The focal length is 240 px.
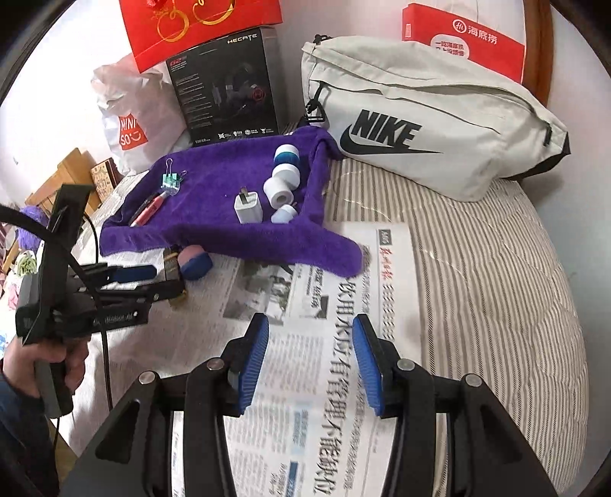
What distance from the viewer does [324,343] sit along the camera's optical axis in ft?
0.595

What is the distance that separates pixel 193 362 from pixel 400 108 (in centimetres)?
35.6

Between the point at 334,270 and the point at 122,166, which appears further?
the point at 122,166

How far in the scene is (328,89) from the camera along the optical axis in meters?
0.269

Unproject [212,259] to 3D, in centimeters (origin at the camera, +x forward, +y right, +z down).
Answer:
(24.9, -11.0, -0.1)

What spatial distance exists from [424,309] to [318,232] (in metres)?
0.119

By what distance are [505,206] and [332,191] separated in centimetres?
27.3

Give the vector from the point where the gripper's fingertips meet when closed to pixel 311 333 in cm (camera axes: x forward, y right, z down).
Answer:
(5.9, 0.0, 2.4)

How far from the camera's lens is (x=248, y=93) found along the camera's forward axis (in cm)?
34.8

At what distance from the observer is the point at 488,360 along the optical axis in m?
0.150

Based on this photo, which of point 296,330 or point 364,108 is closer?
point 296,330

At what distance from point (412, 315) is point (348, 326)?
5.7 centimetres

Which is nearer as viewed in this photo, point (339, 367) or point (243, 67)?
point (339, 367)

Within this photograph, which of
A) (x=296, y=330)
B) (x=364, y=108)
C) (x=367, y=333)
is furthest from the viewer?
(x=364, y=108)

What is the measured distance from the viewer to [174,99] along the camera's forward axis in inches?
14.08

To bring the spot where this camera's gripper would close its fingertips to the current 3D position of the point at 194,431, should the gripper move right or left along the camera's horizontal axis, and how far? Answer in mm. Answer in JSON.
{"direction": "left", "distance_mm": 32}

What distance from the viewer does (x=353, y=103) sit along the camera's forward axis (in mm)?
258

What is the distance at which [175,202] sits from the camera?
1.057 ft

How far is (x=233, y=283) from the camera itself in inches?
9.00

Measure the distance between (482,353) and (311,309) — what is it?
0.543 feet

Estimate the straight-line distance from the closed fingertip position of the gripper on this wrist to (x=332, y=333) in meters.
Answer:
0.064

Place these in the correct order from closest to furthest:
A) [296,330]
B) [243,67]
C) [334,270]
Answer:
1. [296,330]
2. [334,270]
3. [243,67]

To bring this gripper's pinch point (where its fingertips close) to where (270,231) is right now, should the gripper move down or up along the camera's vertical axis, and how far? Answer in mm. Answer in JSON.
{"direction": "up", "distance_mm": 64}

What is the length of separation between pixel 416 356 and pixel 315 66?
1.256 feet

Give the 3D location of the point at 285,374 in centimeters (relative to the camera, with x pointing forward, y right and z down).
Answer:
(16.7, -2.0, 8.9)

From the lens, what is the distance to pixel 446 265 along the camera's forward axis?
215 millimetres

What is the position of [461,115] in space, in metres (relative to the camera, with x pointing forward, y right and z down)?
(0.193, 0.177, -0.170)
